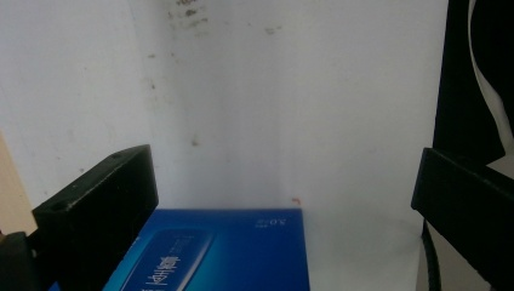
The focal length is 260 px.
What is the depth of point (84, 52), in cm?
28.2
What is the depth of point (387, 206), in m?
0.30
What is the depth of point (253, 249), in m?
0.25
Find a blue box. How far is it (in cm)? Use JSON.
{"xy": [224, 249], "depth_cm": 25.1}
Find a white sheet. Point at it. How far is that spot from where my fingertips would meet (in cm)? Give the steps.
Where the fingertips would meet: at (279, 163), depth ~ 11.4 cm
White sheet: at (291, 109), depth ~ 27.8 cm
Forward = object depth - fingertip depth = 27.8 - 11.4 = 16.4 cm
Right of the fingertips ~ 2.7 cm
Down from the fingertips ~ -4.6 cm
Distance = sqrt(forward**2 + right**2 + down**2) = sqrt(16.4**2 + 2.7**2 + (-4.6)**2) = 17.2 cm
